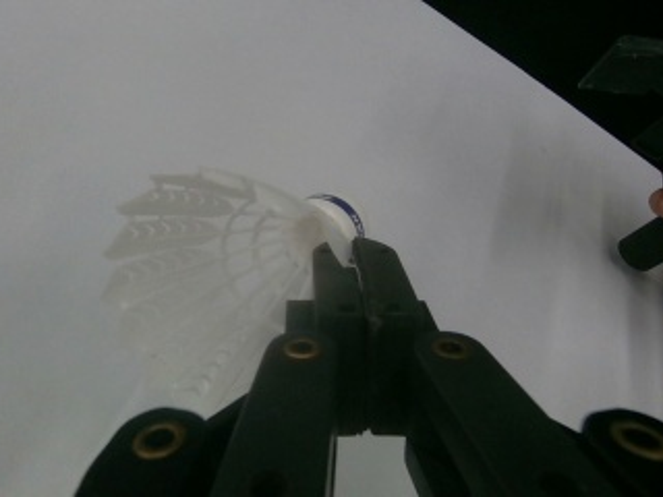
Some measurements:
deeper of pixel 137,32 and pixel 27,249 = pixel 137,32
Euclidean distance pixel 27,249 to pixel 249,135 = 11.1cm
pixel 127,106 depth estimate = 19.9cm
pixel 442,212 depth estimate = 25.5cm
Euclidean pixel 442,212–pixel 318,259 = 14.5cm
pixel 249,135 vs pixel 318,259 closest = pixel 318,259
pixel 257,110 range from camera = 23.2cm
